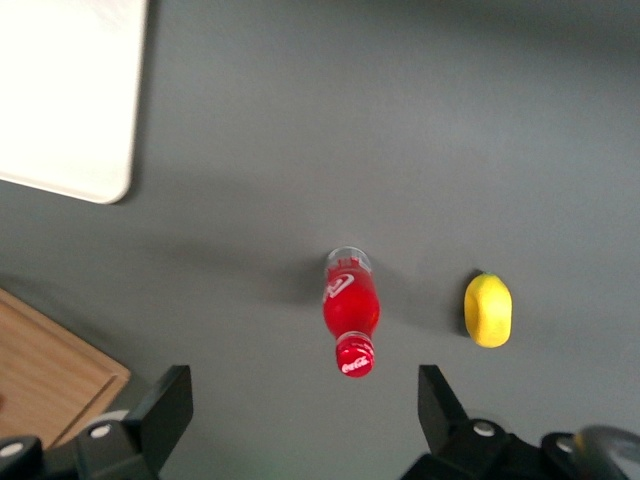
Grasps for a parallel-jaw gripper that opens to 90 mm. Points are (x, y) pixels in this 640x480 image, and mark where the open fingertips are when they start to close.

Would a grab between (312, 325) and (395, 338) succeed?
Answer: Yes

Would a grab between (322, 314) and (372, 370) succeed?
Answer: Yes

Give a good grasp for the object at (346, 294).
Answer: [[320, 335], [383, 329]]

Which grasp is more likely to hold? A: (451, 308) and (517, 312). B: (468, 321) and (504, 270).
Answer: A

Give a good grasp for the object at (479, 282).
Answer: [[453, 305], [516, 308]]

